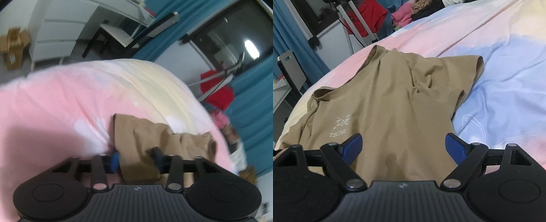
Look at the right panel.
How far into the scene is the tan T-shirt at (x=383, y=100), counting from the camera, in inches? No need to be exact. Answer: 12 inches
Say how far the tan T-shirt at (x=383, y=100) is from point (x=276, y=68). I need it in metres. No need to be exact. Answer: 1.98 metres
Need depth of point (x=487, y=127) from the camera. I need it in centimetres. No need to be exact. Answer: 19 centimetres
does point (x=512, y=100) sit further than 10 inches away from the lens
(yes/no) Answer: No
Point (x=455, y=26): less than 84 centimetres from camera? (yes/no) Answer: Yes
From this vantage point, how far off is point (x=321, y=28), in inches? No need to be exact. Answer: 58 inches
